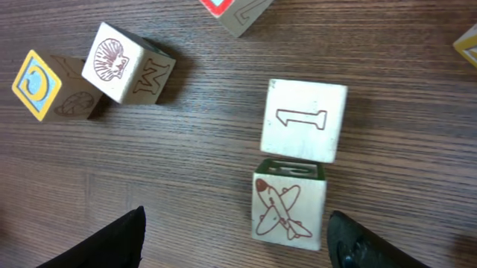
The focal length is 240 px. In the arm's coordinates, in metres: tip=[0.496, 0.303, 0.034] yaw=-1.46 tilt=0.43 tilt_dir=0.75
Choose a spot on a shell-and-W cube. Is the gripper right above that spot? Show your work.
Shell-and-W cube: pixel (127, 63)
Where the gripper would land: (256, 189)
Gap right in the image ≈ -0.056 m
Gap up in the image ≈ 0.066 m
Image right, in the arm's axes = (cos(yaw), sin(yaw)) = (cos(-1.46), sin(-1.46)) = (0.111, -0.994)
Image up, in the arm's axes = (-sin(yaw), cos(yaw)) = (0.994, 0.111)
Move = gap right × image right + gap up × image up = -0.056 × (0.111, -0.994) + 0.066 × (0.994, 0.111) = (0.059, 0.063) m
New position = tip + move = (0.496, 0.303) + (0.059, 0.063) = (0.555, 0.366) m
Distance to move = √(0.059² + 0.063²) = 0.086 m
Lined up (within 0.02 m)? 0.086 ≥ 0.02, so no
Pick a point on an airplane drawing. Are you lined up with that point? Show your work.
Airplane drawing: pixel (280, 205)
Where the gripper would land: (256, 189)
Gap right in the image ≈ 0.017 m
Gap up in the image ≈ 0.004 m
Image right, in the arm's axes = (cos(yaw), sin(yaw)) = (cos(-1.46), sin(-1.46)) = (0.111, -0.994)
Image up, in the arm's axes = (-sin(yaw), cos(yaw)) = (0.994, 0.111)
Move = gap right × image right + gap up × image up = 0.017 × (0.111, -0.994) + 0.004 × (0.994, 0.111) = (0.006, -0.016) m
New position = tip + move = (0.496, 0.303) + (0.006, -0.016) = (0.502, 0.287) m
Distance to move = √(0.006² + (-0.016)²) = 0.017 m
Lined up (within 0.02 m)? 0.017 < 0.02, so yes
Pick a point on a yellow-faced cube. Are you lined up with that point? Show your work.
Yellow-faced cube: pixel (41, 85)
Where the gripper would land: (256, 189)
Gap right in the image ≈ -0.113 m
Gap up in the image ≈ 0.057 m
Image right, in the arm's axes = (cos(yaw), sin(yaw)) = (cos(-1.46), sin(-1.46)) = (0.111, -0.994)
Image up, in the arm's axes = (-sin(yaw), cos(yaw)) = (0.994, 0.111)
Move = gap right × image right + gap up × image up = -0.113 × (0.111, -0.994) + 0.057 × (0.994, 0.111) = (0.044, 0.119) m
New position = tip + move = (0.496, 0.303) + (0.044, 0.119) = (0.540, 0.422) m
Distance to move = √(0.044² + 0.119²) = 0.127 m
Lined up (within 0.02 m)? 0.127 ≥ 0.02, so no
